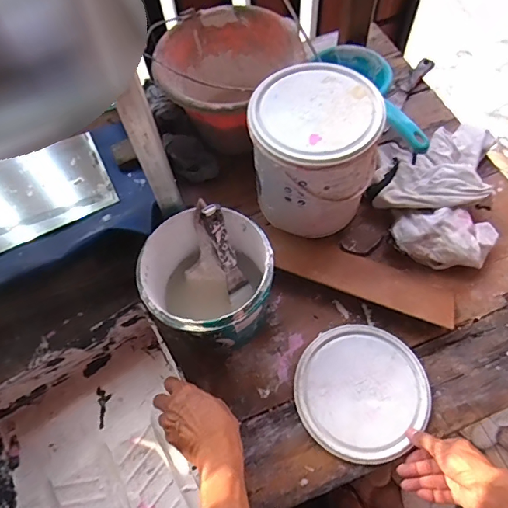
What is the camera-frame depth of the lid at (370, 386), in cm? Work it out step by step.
Opposite edges: (362, 324), (363, 465)
True size across the view ≈ 19.8 cm
Size in pixels = √((363 - 362)² + (465 - 324)²) = 141 px
Focal length ≈ 430 px
Depth = focal length · true size / size in pixels = 430 · 19.8 / 141 = 60.4 cm
